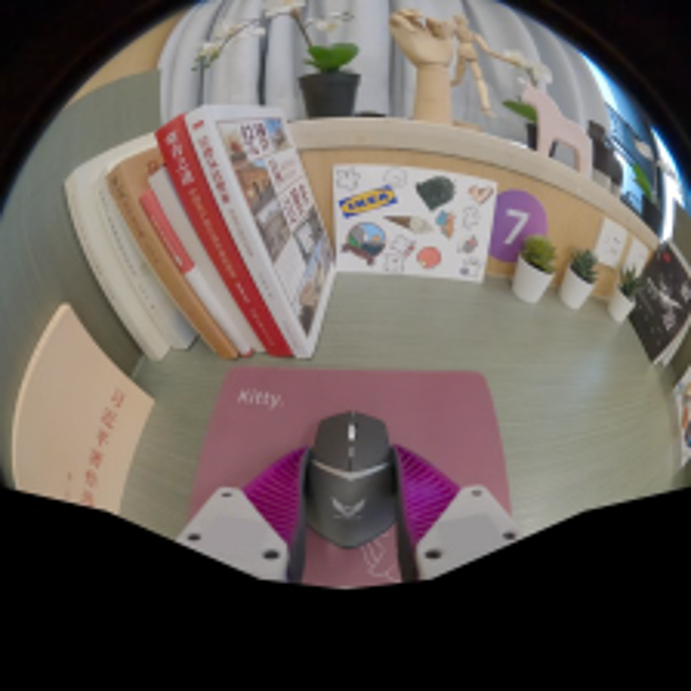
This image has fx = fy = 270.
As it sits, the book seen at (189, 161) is 220 millimeters tall.
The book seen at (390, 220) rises 140 millimeters from the table.
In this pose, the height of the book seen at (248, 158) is 220 millimeters.
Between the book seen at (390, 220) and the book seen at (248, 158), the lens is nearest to the book seen at (248, 158).
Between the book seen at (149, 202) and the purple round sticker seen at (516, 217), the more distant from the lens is the purple round sticker.
